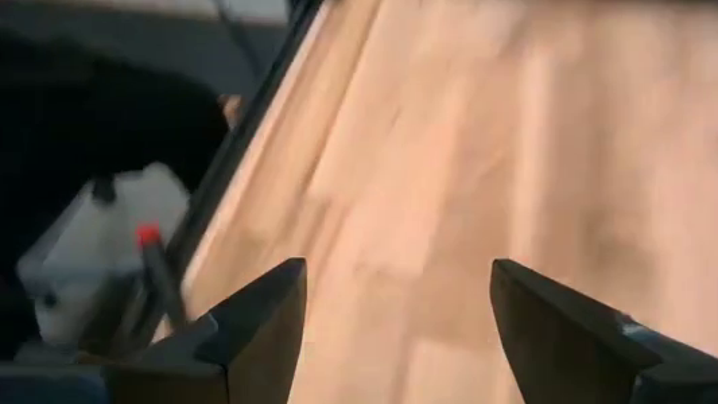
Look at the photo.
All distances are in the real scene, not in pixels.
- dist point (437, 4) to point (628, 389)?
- 39.9 cm
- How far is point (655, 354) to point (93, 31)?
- 196.7 cm
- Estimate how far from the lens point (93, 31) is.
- 160.2 cm
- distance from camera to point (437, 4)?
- 39.9 cm
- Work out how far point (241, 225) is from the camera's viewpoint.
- 28.1 cm
